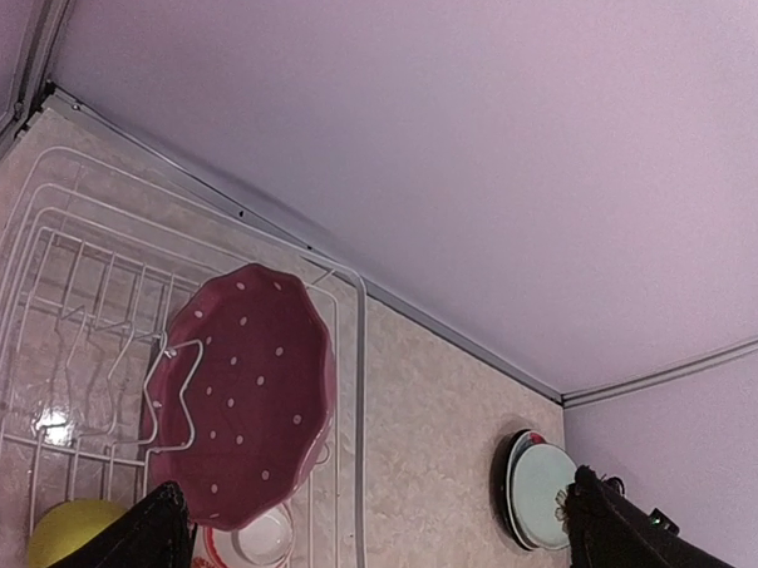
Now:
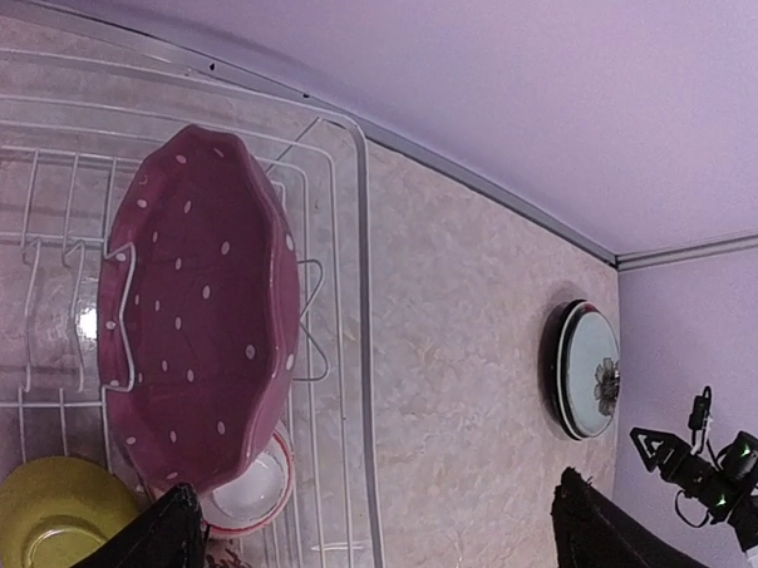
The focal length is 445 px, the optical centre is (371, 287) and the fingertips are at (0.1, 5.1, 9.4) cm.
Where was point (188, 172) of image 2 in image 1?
[246, 296]
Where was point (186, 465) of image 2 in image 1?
[223, 510]
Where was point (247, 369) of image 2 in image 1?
[294, 433]
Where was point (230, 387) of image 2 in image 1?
[277, 445]
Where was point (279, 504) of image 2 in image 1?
[284, 558]
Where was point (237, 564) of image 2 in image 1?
out of view
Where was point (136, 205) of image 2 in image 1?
[193, 314]
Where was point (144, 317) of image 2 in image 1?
[194, 399]
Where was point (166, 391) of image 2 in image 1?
[211, 453]
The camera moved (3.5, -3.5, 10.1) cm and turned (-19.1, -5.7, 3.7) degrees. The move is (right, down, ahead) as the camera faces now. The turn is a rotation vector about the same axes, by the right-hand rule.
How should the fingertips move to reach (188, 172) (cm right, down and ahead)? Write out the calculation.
Match in image 1: (246, 296)
Lens distortion: too large to triangulate
Depth ~ 22.7 cm
Right of the camera ~ -10.1 cm
Down from the camera ~ -6.4 cm
Offset = (right, down, depth) - fingertips = (-10.1, -6.4, 22.7) - (0.1, 5.1, 9.4) = (-10.2, -11.5, 13.3) cm
Is that point where the fingertips would close? no
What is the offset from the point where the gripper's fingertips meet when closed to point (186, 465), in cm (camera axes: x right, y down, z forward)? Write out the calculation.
Match in image 1: (223, 510)
Lens distortion: too large to triangulate
Depth ~ 20.6 cm
Right of the camera ~ -9.7 cm
Down from the camera ~ 9.3 cm
Offset = (right, down, depth) - fingertips = (-9.7, 9.3, 20.6) - (0.1, 5.1, 9.4) = (-9.8, 4.2, 11.2) cm
Is that point where the fingertips would close? no
